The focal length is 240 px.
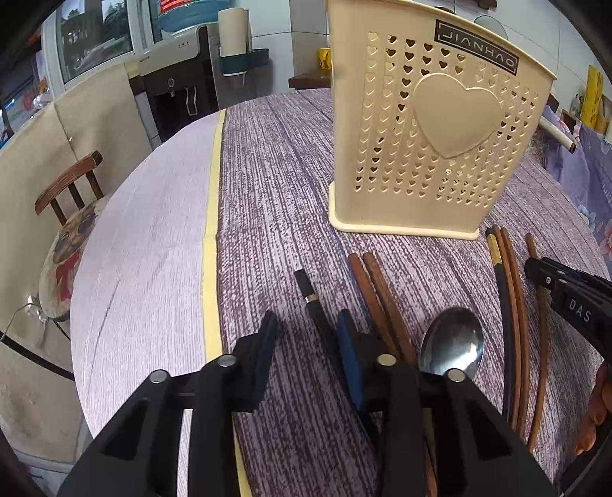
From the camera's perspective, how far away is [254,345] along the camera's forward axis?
0.09m

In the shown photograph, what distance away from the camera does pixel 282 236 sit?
16.9 centimetres

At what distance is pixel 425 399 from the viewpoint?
0.207 ft

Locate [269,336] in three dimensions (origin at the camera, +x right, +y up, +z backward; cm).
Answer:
(-1.7, -3.6, -10.1)

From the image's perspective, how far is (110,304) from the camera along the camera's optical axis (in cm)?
13.5

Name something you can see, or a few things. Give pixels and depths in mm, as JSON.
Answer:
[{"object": "black chopstick", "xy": [311, 306], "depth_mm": 134}]

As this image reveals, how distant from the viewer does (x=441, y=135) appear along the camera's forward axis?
0.10m

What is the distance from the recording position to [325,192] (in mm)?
198

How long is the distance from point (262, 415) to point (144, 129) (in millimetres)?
979

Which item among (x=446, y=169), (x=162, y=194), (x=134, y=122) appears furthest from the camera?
(x=134, y=122)

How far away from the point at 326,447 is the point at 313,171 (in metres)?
0.22

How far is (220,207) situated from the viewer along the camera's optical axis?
19.2 cm

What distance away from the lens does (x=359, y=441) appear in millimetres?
87

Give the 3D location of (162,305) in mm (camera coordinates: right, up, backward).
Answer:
(-98, -33, -135)

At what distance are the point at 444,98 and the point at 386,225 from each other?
101 millimetres

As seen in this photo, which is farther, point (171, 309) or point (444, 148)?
point (171, 309)

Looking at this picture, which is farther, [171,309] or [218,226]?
[218,226]

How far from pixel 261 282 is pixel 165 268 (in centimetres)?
7.9
